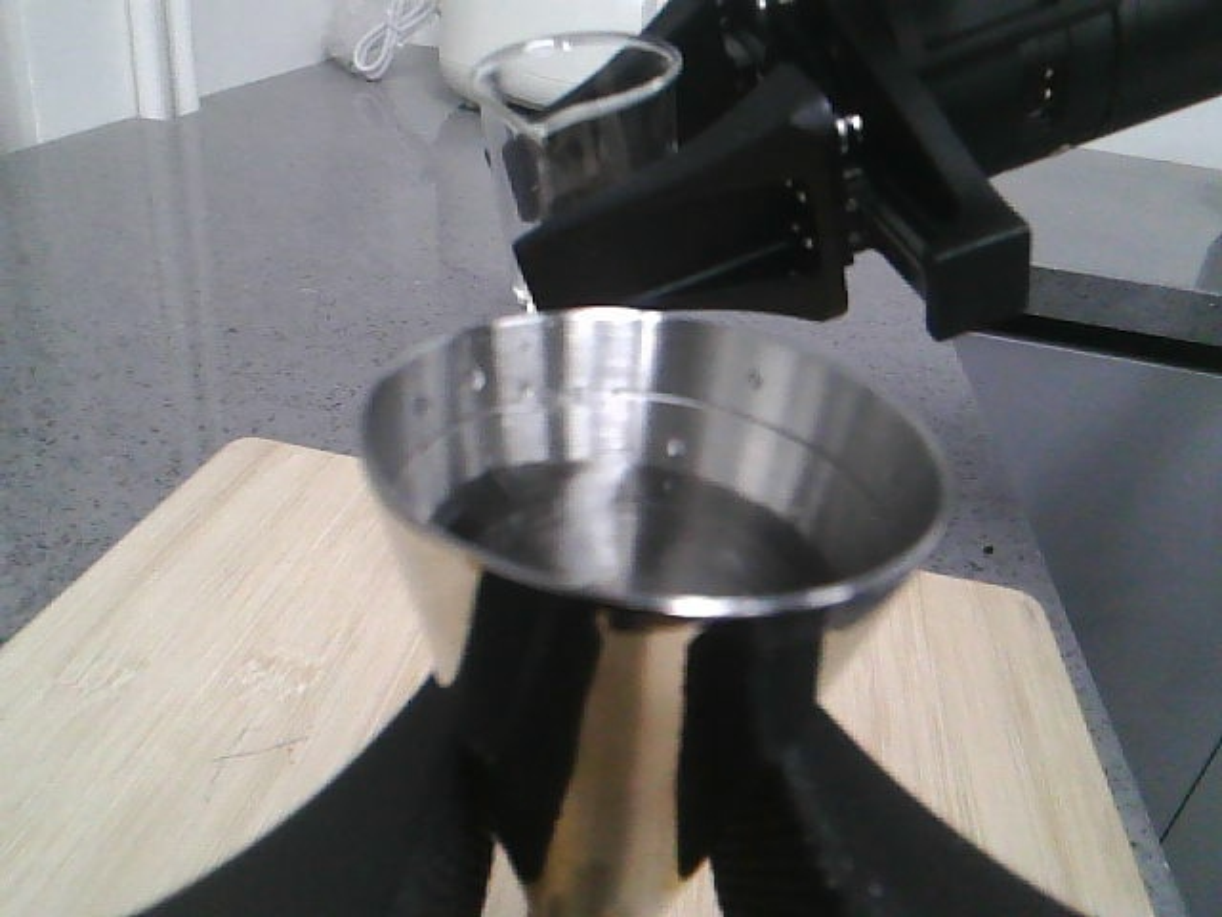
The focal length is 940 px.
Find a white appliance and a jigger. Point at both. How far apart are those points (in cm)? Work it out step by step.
White appliance: pixel (478, 27), depth ≈ 90.4 cm
Jigger: pixel (638, 501), depth ≈ 10.7 cm
Difference across the image ≈ 40.5 cm
Depth difference = 90.4 − 10.7 = 79.7 cm
Distance = √(difference across the image² + depth difference²) = √(40.5² + 79.7²) = 89.4 cm
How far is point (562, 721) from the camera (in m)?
0.07
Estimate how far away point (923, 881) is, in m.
0.07
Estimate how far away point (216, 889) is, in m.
0.06
